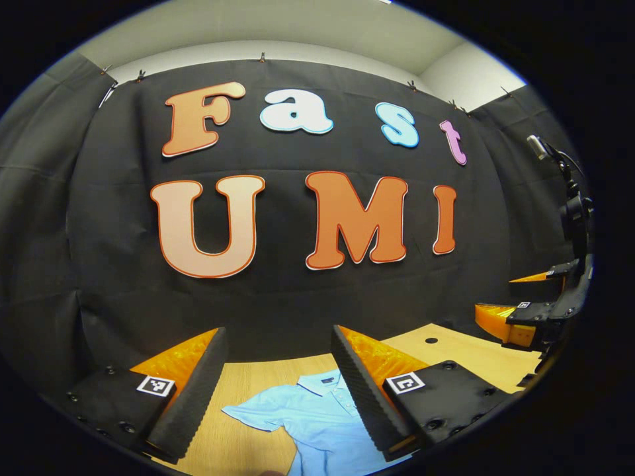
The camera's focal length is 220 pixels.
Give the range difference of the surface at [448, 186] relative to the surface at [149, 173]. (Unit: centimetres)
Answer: 28.3 centimeters.
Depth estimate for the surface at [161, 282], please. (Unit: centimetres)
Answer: 49.1 centimeters.
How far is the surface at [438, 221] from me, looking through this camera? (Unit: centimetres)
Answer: 74.5 centimeters.
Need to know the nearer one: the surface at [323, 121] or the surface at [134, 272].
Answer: The surface at [134, 272].
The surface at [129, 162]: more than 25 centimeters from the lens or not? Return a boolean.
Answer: True
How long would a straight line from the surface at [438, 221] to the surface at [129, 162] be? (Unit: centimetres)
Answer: 115.7 centimeters.
